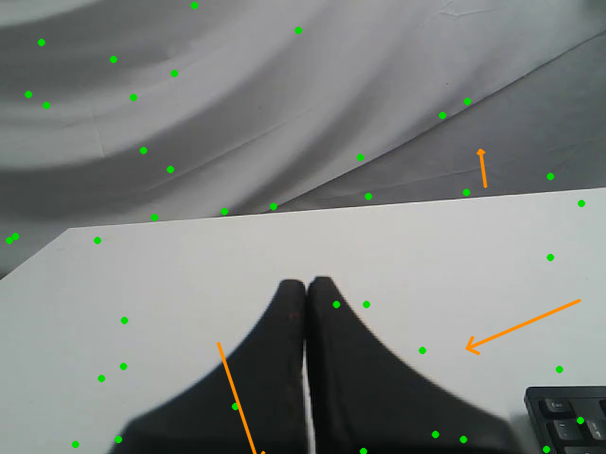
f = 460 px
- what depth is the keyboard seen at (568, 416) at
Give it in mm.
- about 275mm
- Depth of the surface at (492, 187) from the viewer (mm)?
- about 1168mm
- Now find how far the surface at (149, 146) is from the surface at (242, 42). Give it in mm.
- about 339mm
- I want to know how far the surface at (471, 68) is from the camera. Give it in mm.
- about 1046mm
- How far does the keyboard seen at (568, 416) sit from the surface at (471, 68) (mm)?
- about 910mm
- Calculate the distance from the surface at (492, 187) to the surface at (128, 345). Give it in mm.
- about 985mm
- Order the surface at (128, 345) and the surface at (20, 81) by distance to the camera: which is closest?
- the surface at (128, 345)
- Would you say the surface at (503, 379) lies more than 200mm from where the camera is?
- yes
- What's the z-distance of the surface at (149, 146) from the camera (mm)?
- about 1138mm
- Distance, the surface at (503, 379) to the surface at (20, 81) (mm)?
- about 1142mm
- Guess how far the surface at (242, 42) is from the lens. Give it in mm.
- about 1045mm
